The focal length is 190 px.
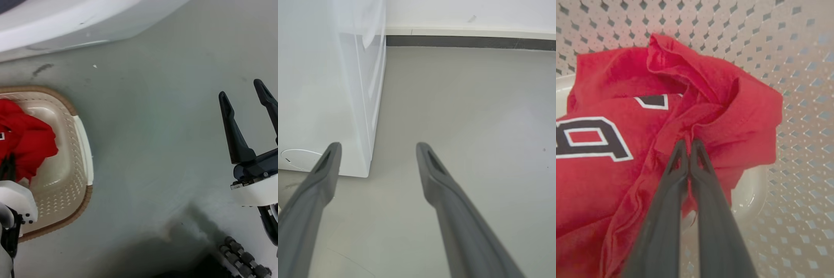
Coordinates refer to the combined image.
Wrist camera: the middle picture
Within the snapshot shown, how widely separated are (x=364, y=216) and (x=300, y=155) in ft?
0.608

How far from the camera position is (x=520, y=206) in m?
0.455

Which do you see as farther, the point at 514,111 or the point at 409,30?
the point at 409,30

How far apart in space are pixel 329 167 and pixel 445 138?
467 mm

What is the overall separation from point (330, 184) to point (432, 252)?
1.181ft

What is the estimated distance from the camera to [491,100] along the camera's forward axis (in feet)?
2.088

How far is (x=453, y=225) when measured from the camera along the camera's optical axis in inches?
2.86

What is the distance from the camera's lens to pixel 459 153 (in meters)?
0.515

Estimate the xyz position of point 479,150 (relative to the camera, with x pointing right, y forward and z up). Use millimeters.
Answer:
(156, 528, -27)

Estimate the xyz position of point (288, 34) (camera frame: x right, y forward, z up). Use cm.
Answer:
(-11.0, 14.3, 9.2)

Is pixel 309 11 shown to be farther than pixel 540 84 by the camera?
No

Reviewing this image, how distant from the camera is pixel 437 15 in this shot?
69.3 cm

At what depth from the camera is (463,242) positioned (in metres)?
0.066

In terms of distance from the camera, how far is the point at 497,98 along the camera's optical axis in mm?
645

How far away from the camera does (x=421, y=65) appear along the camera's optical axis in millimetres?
716

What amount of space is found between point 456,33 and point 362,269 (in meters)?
0.789

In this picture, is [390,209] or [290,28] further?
[390,209]

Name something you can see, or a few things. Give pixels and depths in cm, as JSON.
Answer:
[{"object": "dark baseboard", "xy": [476, 40], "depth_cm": 77.1}]
